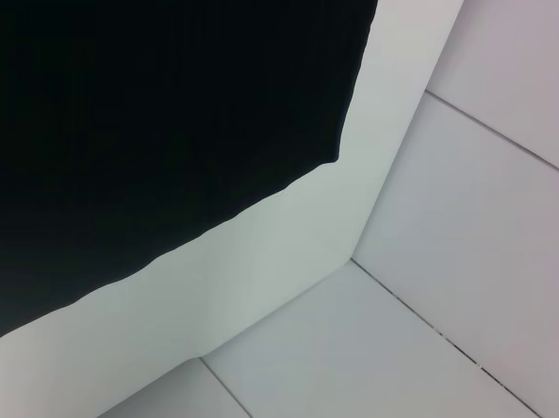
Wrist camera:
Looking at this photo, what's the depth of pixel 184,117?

55.4 centimeters

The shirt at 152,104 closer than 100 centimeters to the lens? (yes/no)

Yes

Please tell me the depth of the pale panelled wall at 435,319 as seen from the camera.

106.2 centimeters

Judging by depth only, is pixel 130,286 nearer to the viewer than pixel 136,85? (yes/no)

No

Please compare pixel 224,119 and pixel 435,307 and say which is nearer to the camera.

Pixel 224,119

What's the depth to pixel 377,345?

101.7 centimeters

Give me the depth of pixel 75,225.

52.7 centimeters

